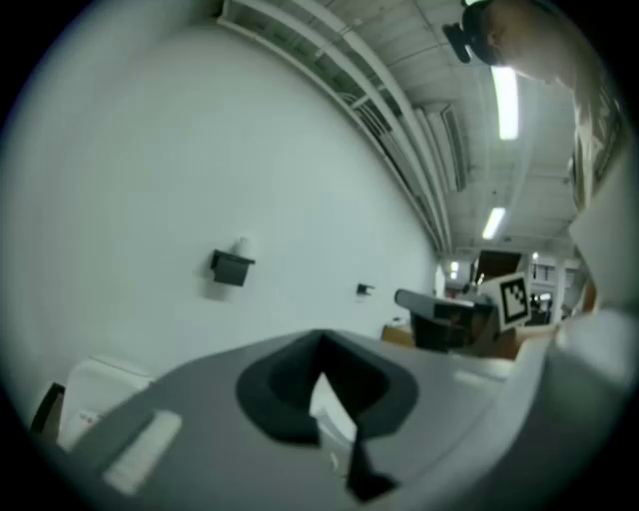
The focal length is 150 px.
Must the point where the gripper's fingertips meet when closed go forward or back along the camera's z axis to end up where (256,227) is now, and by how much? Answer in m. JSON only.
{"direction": "forward", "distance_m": 0.603}

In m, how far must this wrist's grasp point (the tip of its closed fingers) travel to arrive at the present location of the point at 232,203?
0.732

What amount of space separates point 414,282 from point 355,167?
222.7 centimetres

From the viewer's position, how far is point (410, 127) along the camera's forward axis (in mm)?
951

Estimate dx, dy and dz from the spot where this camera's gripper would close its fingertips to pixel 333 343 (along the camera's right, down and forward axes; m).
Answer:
(0.000, 0.003, -0.022)

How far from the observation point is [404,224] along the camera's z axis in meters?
1.905

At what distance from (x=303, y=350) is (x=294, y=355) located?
0.43 inches

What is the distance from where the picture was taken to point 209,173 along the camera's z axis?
54.0cm

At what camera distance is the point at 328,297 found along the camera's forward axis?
1.075 metres

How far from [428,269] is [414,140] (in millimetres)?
2908

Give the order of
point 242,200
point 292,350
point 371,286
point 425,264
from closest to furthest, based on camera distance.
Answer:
point 292,350 → point 242,200 → point 371,286 → point 425,264

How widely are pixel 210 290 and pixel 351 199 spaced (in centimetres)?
113.2

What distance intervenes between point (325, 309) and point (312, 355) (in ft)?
3.383

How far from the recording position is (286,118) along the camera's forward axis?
736 mm

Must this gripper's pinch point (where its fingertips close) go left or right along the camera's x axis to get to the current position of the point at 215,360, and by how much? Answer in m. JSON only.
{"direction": "left", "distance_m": 0.054}

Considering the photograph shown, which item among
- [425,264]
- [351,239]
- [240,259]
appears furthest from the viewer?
[425,264]

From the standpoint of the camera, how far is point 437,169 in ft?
4.352

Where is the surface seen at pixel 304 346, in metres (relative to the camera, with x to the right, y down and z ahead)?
(-0.010, 0.056, 0.083)

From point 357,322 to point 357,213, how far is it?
1.012 metres

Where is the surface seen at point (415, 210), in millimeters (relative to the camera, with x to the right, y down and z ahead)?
(1579, -749, 2207)

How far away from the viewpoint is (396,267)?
1.807 metres

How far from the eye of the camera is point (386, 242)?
158.2 centimetres

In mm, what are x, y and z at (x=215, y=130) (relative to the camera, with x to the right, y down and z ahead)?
(-512, -607, 513)

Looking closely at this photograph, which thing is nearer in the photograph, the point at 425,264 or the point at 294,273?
the point at 294,273

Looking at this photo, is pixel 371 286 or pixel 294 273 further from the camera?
pixel 371 286

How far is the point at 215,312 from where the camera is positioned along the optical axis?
60.4 centimetres

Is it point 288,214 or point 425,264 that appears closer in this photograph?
point 288,214
